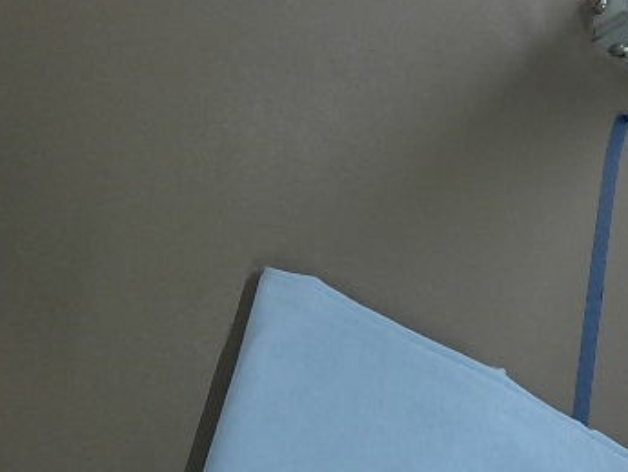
**Who's farther from the camera here, point (281, 8) or point (170, 358)?**
Point (281, 8).

**Point (281, 8) is how far from point (537, 440)?**
Approx. 20.7cm.

**depth of point (370, 416) relative to point (40, 436), how much more**
Approx. 6.4cm.

